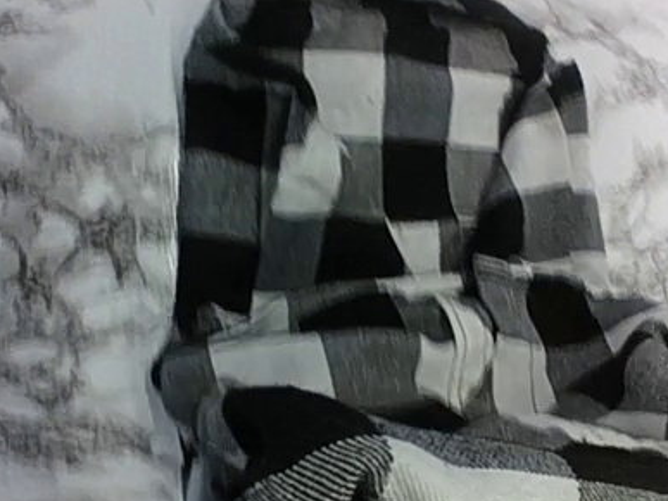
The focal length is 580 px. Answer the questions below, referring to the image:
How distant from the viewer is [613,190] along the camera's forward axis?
33.3 cm

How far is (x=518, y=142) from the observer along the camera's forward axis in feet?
0.953

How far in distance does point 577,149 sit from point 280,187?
17.2 centimetres

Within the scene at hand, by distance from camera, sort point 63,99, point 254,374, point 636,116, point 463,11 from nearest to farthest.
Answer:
point 254,374
point 63,99
point 463,11
point 636,116

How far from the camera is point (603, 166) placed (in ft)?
1.093

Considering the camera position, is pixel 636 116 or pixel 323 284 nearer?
pixel 323 284

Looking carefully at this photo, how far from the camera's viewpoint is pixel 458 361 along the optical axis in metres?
0.225

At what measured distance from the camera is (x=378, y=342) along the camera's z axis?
213mm

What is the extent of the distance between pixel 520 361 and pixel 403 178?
100mm

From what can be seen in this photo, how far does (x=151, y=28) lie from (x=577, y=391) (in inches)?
10.14

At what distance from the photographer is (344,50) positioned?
0.264 meters

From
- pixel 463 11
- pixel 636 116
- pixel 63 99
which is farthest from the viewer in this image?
pixel 636 116

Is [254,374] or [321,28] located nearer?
[254,374]

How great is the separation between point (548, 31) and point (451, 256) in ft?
0.577

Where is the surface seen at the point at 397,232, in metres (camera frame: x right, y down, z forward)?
(0.029, -0.008, 0.264)

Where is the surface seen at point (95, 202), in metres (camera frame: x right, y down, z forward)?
(-0.100, -0.019, 0.230)

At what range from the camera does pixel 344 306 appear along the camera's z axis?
233 mm

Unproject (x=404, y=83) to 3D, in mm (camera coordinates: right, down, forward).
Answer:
(35, -81, 274)

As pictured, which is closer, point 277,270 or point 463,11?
point 277,270

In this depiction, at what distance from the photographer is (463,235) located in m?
0.281

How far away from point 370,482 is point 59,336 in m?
0.172

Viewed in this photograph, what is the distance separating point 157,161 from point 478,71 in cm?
16.9

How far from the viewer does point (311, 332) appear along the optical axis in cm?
21.4
